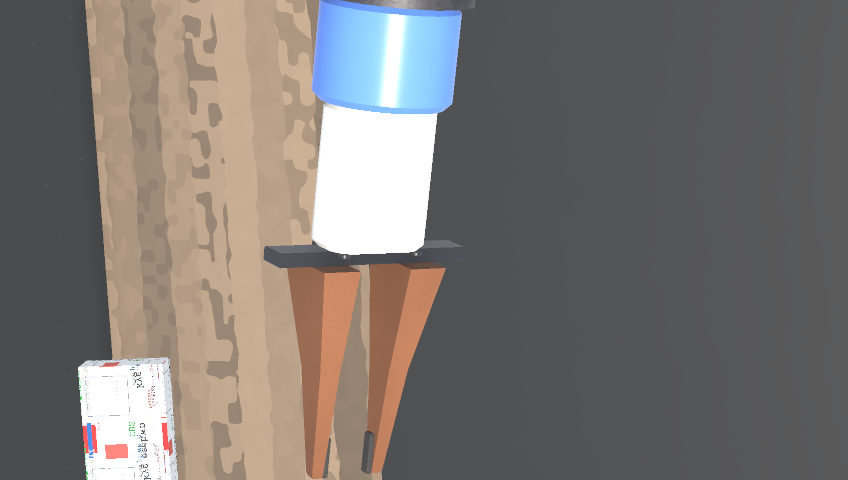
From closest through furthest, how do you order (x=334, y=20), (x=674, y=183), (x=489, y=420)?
(x=334, y=20), (x=674, y=183), (x=489, y=420)

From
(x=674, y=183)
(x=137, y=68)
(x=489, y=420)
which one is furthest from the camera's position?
(x=137, y=68)

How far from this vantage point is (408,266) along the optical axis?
0.901 metres

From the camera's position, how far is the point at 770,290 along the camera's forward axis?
941 millimetres

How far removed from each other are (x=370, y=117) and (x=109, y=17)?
357.8cm

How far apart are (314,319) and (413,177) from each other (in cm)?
7.0

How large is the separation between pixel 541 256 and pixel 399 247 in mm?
121

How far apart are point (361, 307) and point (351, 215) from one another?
10.509 ft

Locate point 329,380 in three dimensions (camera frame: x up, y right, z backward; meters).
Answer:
(-0.057, -0.039, -0.898)

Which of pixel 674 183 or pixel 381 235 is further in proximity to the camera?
pixel 674 183

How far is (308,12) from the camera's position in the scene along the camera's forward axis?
4054 millimetres

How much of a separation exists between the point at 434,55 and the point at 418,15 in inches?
0.71

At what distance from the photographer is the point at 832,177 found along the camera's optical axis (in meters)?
0.919

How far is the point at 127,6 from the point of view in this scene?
4.341 meters

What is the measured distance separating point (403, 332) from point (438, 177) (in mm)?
130

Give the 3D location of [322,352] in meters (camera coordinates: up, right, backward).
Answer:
(-0.046, -0.041, -0.890)

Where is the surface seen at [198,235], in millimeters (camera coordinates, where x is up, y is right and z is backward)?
(9, -442, -4310)

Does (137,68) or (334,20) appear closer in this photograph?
(334,20)

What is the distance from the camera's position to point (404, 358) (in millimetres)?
914

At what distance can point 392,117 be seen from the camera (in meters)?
0.876

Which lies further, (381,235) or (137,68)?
(137,68)

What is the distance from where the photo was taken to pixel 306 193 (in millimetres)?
4121

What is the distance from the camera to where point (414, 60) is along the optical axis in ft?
2.818
